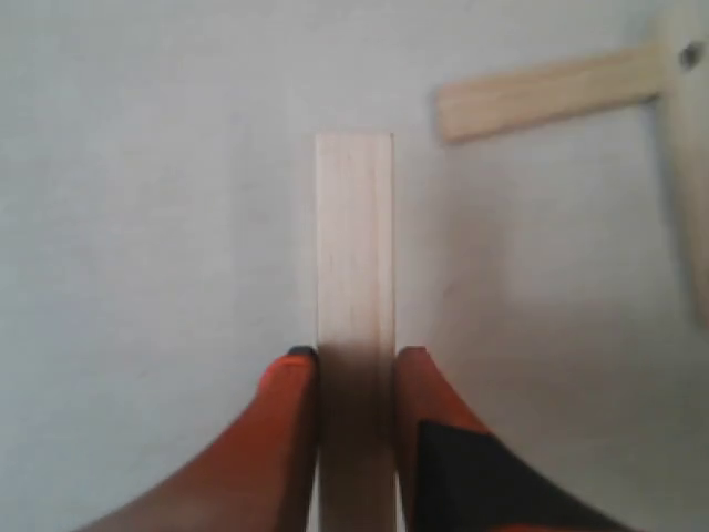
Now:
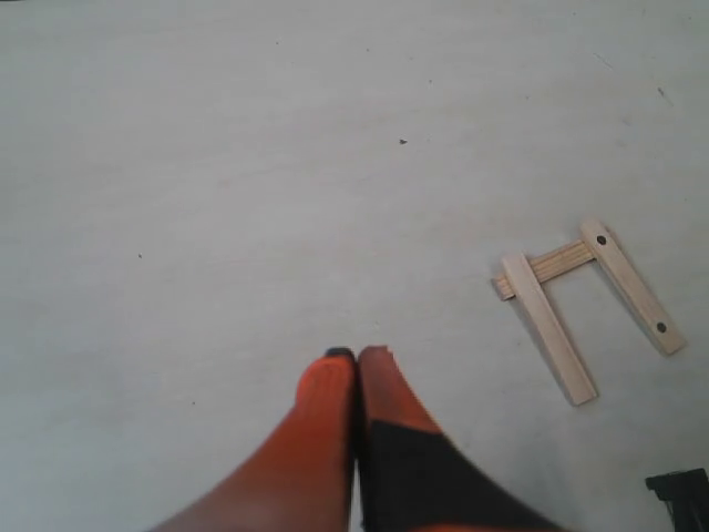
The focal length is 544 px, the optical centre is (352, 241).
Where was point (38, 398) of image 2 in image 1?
out of view
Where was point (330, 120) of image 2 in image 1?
out of view
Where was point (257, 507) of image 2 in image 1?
on the gripper
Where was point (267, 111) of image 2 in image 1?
out of view
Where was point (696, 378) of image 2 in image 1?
out of view
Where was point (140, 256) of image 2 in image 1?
out of view
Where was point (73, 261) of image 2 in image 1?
out of view
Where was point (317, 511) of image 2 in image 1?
on the gripper
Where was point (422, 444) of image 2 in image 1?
on the gripper
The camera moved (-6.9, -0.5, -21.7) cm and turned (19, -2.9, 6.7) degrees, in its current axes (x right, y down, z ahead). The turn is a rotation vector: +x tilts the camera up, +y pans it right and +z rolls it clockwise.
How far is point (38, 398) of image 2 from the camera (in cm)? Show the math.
In image 1: out of view, so can't triangulate
Depth by eye ~ 33.4 cm
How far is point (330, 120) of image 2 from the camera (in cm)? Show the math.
In image 1: out of view, so can't triangulate
Depth by eye ~ 45.7 cm
